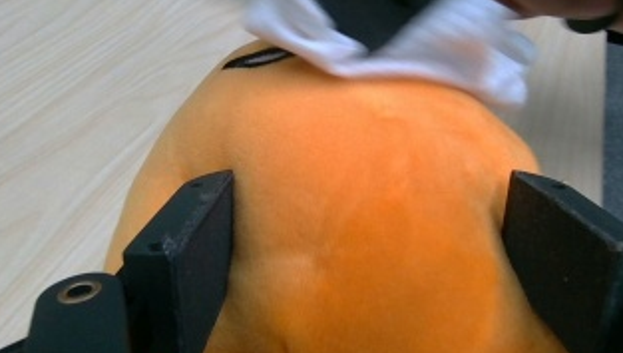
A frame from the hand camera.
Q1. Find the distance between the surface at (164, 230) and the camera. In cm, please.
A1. 7.2

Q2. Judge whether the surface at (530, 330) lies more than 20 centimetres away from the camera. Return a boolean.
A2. false

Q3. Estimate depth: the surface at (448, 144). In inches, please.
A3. 3.7

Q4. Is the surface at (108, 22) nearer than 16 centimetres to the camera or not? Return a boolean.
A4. false

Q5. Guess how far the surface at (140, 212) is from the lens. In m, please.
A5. 0.104

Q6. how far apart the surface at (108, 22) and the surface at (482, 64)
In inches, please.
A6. 10.6

